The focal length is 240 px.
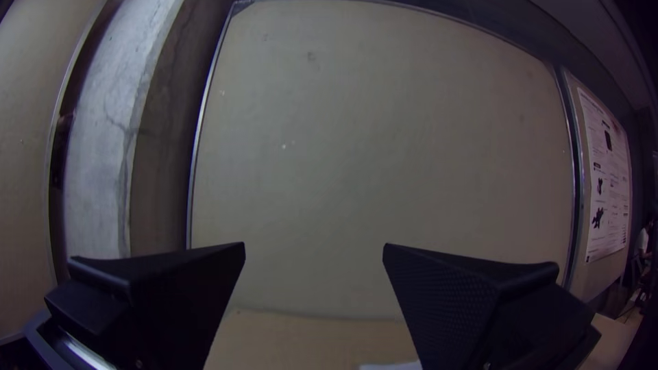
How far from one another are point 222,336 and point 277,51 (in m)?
0.806

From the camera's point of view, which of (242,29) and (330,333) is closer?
(330,333)

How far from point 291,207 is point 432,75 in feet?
1.967

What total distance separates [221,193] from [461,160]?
2.334 ft

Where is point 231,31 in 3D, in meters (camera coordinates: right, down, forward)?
(-0.296, -0.558, 0.675)

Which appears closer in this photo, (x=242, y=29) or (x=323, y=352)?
(x=323, y=352)

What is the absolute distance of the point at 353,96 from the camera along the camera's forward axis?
0.637 m

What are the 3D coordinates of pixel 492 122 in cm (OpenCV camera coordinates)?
(59.4, -21.9, 60.3)

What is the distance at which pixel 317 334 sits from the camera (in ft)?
1.601

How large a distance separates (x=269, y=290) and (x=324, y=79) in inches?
24.73

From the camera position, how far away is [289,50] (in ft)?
2.154

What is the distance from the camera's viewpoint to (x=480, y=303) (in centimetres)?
4.4

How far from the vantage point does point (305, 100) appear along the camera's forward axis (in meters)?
0.644

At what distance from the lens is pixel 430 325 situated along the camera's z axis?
0.064 meters

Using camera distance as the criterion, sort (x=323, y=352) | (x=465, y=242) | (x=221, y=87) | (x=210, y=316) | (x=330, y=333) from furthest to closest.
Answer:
(x=221, y=87) > (x=465, y=242) > (x=330, y=333) > (x=323, y=352) > (x=210, y=316)

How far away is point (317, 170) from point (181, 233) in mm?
467

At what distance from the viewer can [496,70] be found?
0.610m

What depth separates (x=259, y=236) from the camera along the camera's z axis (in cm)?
62.9

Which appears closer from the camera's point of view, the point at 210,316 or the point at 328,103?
the point at 210,316

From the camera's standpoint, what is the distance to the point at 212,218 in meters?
0.639

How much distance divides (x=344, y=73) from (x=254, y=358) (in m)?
0.759

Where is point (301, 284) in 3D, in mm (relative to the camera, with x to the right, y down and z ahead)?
(-36, 268, 616)

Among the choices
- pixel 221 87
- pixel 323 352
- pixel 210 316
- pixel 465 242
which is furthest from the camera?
pixel 221 87
